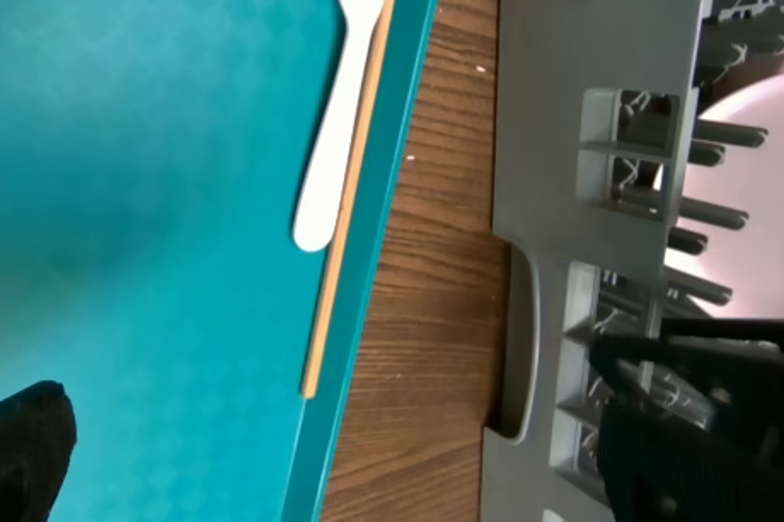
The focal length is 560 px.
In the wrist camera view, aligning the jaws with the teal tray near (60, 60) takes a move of 3.7in to the left and 1.5in up.
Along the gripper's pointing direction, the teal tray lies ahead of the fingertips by 4.8in.
